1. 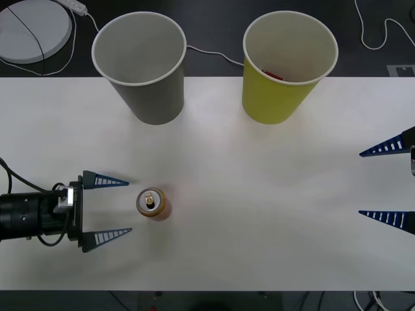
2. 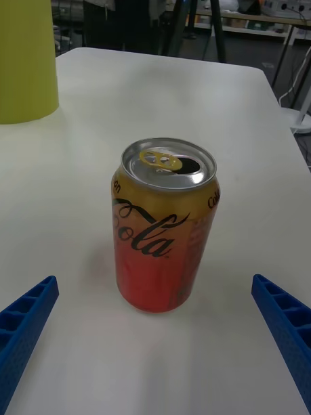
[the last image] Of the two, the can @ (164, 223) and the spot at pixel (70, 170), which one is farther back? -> spot at pixel (70, 170)
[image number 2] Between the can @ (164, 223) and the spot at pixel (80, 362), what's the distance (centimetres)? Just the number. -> 12.1
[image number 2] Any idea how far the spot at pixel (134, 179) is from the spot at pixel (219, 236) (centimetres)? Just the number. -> 16.7
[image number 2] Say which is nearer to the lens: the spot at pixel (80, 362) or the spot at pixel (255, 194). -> spot at pixel (80, 362)
